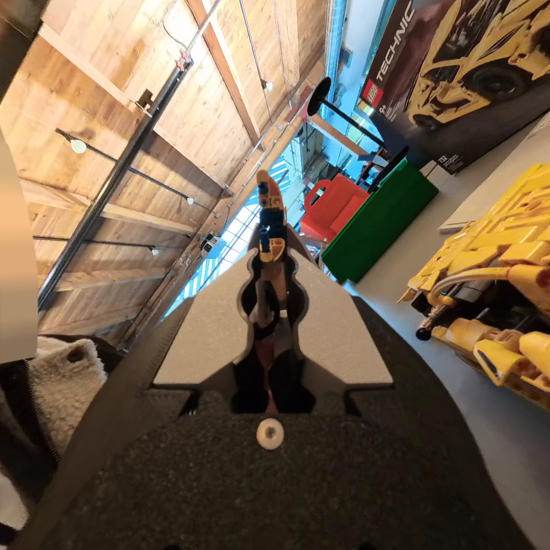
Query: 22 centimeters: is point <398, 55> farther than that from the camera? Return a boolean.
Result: true
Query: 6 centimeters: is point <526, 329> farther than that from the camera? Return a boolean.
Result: true
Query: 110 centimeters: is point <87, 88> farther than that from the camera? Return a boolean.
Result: true
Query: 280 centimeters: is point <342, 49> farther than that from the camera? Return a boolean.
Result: true
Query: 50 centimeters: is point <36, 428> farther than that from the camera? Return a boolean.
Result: false
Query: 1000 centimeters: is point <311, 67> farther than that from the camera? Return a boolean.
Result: false
